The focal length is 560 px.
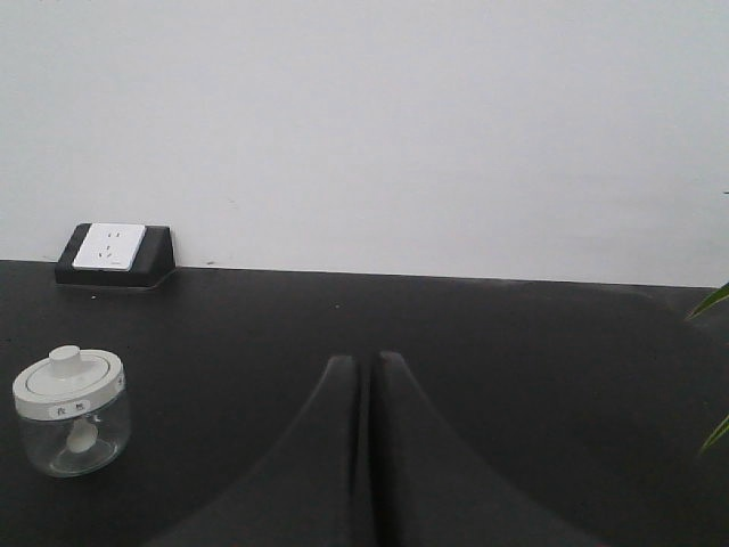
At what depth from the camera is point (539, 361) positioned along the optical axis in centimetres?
65.1

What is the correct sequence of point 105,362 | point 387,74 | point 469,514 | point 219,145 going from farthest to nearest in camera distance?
point 219,145 → point 387,74 → point 105,362 → point 469,514

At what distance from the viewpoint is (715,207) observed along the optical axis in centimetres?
83.6

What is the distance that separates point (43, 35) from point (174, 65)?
0.188m

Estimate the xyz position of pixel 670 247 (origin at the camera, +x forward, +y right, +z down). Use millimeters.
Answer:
(863, 471, -13)

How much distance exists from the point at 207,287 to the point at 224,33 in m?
0.363

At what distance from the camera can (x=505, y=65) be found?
774mm

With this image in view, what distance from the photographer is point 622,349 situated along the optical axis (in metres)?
0.682

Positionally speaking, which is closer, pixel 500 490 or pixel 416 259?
pixel 500 490

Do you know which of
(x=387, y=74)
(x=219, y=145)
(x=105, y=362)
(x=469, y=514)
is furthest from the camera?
(x=219, y=145)

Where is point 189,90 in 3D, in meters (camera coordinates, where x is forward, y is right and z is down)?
(0.816, -0.250, -0.240)

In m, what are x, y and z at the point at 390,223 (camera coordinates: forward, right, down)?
(0.873, 0.043, -0.050)

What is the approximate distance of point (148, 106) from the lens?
2.718 feet

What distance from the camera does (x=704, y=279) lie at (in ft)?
2.889

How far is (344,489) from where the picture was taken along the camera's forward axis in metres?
0.071

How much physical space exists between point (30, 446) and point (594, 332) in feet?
2.060

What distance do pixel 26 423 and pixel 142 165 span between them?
51.3 cm

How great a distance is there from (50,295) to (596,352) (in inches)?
28.87

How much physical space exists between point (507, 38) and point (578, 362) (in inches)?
17.14

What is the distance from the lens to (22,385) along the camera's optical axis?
0.442 m

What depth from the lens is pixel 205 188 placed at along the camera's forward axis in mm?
871

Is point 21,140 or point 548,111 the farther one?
point 21,140

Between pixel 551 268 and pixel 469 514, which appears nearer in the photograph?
pixel 469 514
